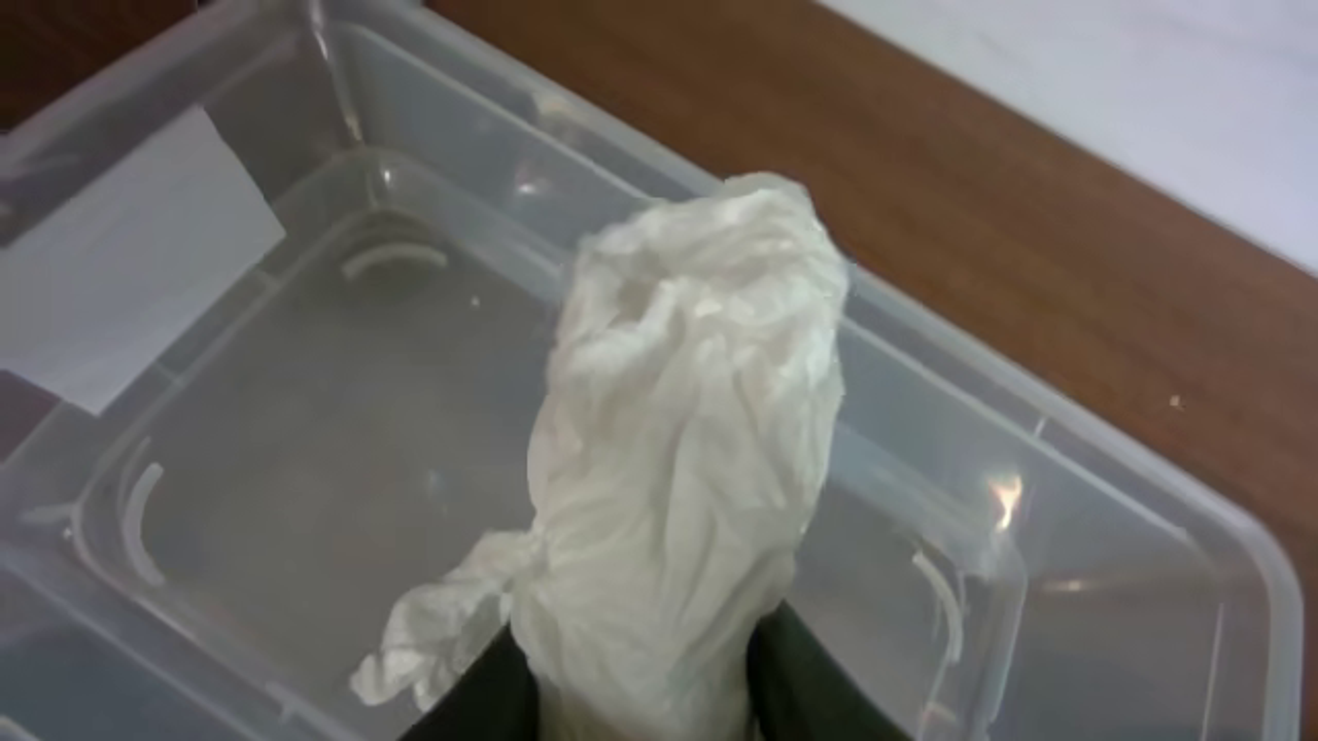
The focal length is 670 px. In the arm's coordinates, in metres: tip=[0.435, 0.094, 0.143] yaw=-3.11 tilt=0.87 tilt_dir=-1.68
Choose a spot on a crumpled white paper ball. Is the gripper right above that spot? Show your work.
Crumpled white paper ball: pixel (690, 433)
Spot straight below the gripper: (653, 608)
Error right in the picture ≈ 0.001 m
Error up in the picture ≈ 0.019 m
Picture right, in the arm's axes = (cos(yaw), sin(yaw)) = (cos(-3.11), sin(-3.11)) = (-1.000, -0.032)
Picture up, in the arm's axes = (-sin(yaw), cos(yaw)) = (0.032, -1.000)
Move = error right × picture right + error up × picture up = 0.001 × (-1.000, -0.032) + 0.019 × (0.032, -1.000) = (0.000, -0.019) m
Goal = tip + move = (0.435, 0.094) + (0.000, -0.019) = (0.435, 0.075) m
Length of the move = √(0.000² + (-0.019)²) = 0.019 m
Lined up (within 0.02 m)? 0.019 < 0.02, so yes
